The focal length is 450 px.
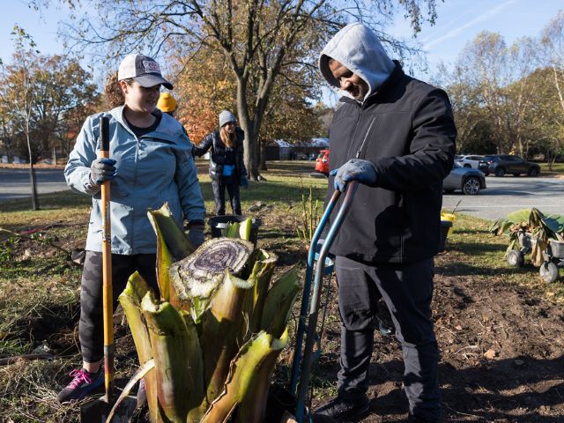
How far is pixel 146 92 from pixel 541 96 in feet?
149

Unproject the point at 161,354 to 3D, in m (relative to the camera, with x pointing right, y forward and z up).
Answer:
(-0.40, 1.49, -0.48)

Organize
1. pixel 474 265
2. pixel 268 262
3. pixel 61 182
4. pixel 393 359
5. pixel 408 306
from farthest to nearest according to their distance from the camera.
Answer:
pixel 61 182 > pixel 474 265 > pixel 393 359 > pixel 408 306 > pixel 268 262

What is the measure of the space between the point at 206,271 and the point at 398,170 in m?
0.93

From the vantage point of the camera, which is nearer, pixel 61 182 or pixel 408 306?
pixel 408 306

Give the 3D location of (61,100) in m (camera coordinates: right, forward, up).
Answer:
(-18.85, 38.12, 9.52)

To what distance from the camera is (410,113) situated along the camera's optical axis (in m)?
2.08

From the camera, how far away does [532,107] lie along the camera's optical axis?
4203 cm

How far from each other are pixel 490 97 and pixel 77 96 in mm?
38766

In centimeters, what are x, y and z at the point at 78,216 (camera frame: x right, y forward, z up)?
(-408, 896, -10)

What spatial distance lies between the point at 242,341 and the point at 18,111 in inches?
459

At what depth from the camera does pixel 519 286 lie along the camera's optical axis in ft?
17.0

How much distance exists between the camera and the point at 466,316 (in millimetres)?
4207

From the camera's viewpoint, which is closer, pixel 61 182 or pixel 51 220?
pixel 51 220

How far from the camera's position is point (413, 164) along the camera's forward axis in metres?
1.94

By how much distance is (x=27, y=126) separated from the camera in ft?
31.3

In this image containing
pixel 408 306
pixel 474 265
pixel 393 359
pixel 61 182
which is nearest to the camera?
pixel 408 306

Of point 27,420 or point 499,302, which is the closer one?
point 27,420

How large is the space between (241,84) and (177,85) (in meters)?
11.8

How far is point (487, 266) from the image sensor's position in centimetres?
607

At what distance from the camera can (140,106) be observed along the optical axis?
2451mm

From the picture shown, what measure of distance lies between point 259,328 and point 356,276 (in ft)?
2.79

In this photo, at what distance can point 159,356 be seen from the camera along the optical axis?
1.50 metres
